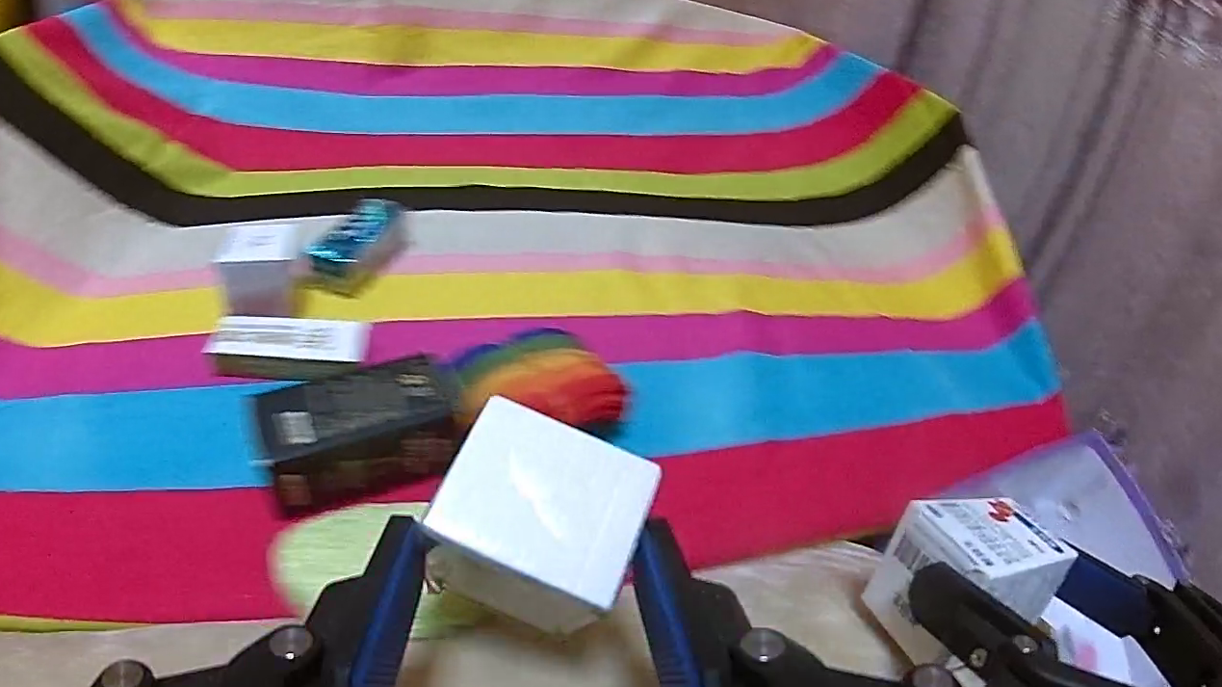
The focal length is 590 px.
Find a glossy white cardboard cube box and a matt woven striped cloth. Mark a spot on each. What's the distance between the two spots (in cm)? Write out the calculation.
Glossy white cardboard cube box: pixel (543, 515), depth ≈ 11.1 cm
Matt woven striped cloth: pixel (483, 162), depth ≈ 48.8 cm
Offset across the image ≈ 21.7 cm
Depth offset = 48.8 - 11.1 = 37.7 cm
Distance = √(offset across the image² + depth offset²) = √(21.7² + 37.7²) = 43.5 cm
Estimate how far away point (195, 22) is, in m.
0.46
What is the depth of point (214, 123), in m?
0.44
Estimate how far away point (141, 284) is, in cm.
31.5
